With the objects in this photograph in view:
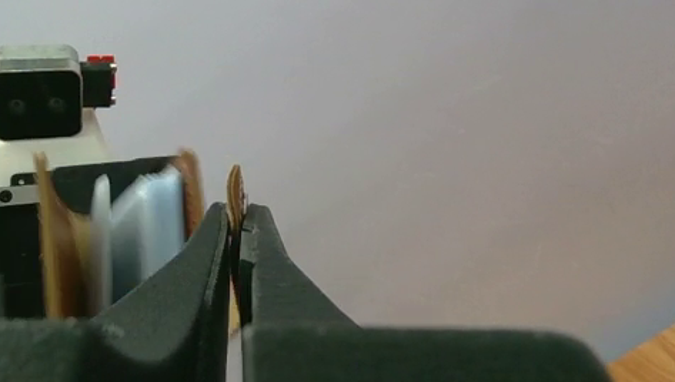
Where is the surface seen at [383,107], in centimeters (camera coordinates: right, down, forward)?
(5.0, -9.7, 71.1)

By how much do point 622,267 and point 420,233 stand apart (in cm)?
24.8

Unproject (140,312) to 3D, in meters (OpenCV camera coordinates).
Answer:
(-0.027, 0.016, 0.082)

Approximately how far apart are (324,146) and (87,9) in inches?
12.17

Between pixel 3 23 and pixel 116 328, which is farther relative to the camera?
pixel 3 23

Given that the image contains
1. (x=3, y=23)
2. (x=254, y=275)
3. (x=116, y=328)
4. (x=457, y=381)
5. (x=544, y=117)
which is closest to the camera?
(x=457, y=381)

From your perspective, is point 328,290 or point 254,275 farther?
point 328,290

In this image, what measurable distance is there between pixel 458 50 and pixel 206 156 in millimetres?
314

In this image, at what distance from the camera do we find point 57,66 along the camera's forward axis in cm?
27.3

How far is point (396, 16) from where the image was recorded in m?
0.70

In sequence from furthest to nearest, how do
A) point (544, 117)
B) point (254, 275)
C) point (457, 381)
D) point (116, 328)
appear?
point (544, 117)
point (254, 275)
point (116, 328)
point (457, 381)

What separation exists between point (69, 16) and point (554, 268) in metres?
0.63

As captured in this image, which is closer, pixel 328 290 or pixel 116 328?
pixel 116 328

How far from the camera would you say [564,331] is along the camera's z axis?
780mm

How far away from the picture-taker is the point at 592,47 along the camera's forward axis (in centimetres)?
73.5

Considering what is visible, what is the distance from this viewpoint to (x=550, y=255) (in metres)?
0.77

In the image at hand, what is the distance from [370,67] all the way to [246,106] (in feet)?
0.49

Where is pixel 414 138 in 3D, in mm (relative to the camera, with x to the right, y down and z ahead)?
(87, -61, 722)

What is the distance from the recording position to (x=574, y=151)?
29.56 inches

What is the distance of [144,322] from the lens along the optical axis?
0.08 m

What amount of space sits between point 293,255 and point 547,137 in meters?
0.33

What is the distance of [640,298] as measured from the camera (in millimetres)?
787

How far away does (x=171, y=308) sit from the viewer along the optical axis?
8.4cm
